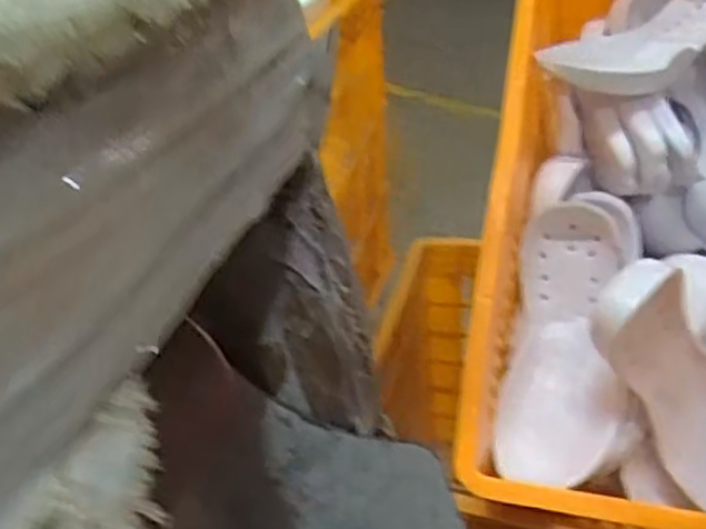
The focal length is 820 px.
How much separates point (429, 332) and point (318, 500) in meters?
0.68

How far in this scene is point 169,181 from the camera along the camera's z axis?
273mm

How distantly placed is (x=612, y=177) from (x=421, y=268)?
15.01 inches

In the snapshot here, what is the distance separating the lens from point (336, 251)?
0.47 m

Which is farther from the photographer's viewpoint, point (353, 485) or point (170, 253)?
point (353, 485)

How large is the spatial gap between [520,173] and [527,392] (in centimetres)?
27.4

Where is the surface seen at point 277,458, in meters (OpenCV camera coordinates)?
(-0.054, 0.139, 0.585)

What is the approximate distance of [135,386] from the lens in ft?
0.86

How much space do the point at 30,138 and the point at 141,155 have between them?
50 mm

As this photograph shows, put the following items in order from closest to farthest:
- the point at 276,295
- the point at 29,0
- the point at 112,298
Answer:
the point at 29,0 < the point at 112,298 < the point at 276,295

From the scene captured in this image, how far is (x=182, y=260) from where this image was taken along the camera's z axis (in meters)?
0.29

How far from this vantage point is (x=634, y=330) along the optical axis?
0.75 metres

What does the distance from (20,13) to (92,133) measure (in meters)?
0.06

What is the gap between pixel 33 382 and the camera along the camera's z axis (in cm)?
21.8

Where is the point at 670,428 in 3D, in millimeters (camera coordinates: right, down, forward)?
(295, 152, 764)

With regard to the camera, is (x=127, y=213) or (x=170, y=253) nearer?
(x=127, y=213)

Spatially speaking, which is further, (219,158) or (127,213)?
(219,158)

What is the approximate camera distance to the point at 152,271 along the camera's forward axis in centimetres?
26.9

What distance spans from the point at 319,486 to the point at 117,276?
373mm

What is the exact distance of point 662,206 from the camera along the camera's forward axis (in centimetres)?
89.0

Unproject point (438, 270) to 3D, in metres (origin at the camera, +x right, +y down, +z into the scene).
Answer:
(0.125, 0.009, 1.197)

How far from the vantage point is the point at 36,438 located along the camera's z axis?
21.9 centimetres

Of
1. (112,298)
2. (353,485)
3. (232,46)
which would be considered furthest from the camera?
(353,485)
